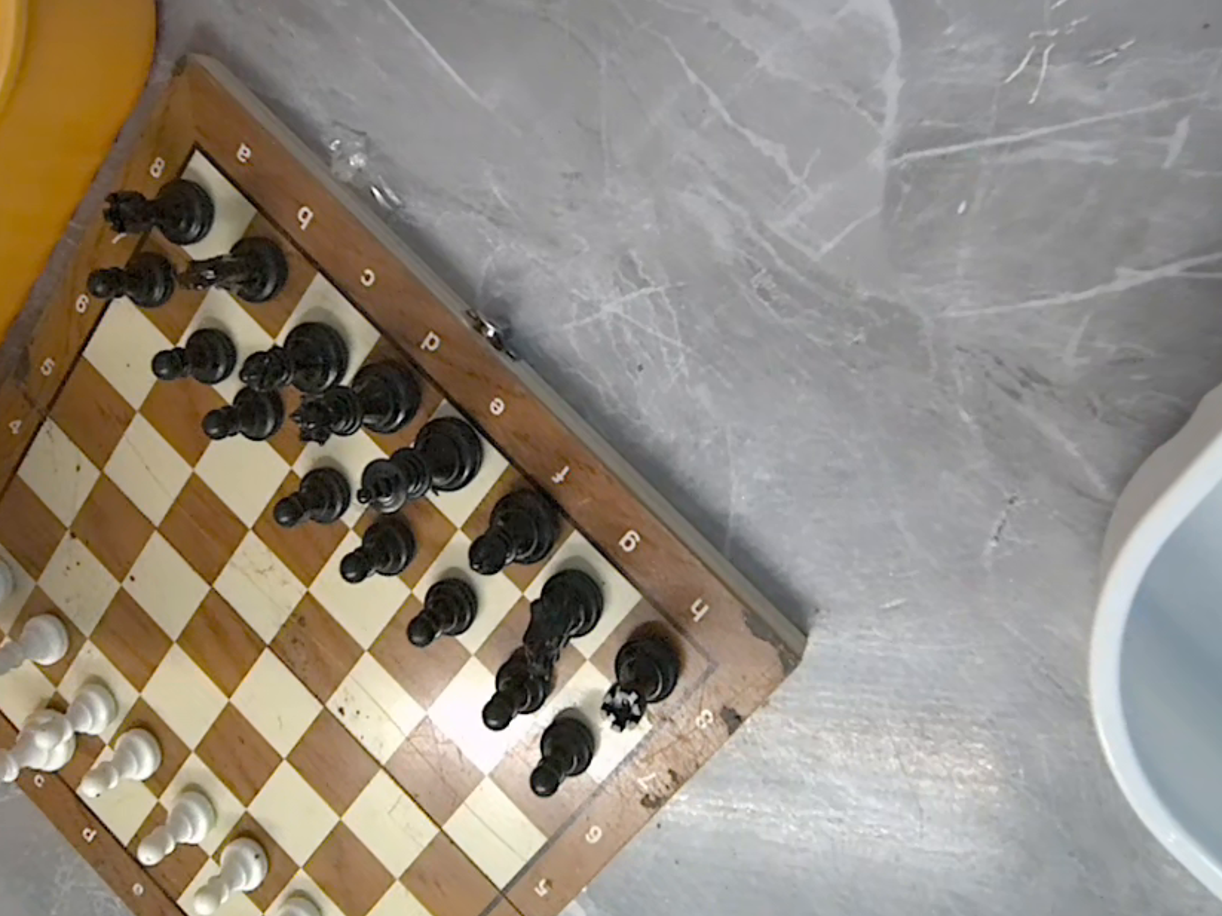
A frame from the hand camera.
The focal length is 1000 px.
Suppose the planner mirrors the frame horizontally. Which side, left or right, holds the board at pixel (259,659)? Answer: right
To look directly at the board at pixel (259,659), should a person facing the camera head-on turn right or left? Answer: right
